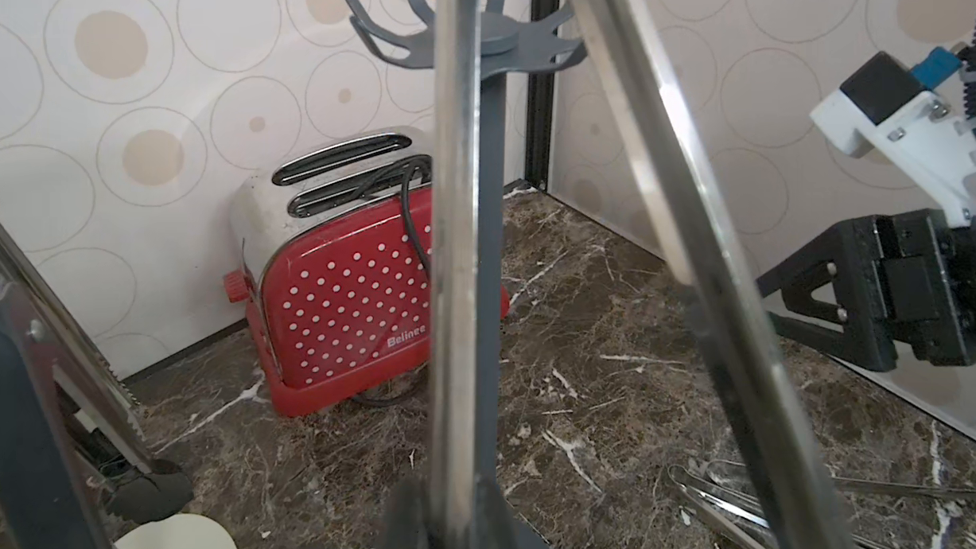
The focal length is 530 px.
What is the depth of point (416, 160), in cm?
51.3
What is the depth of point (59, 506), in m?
0.130
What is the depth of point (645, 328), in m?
0.609
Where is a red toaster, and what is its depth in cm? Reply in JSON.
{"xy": [330, 282], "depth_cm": 47.6}
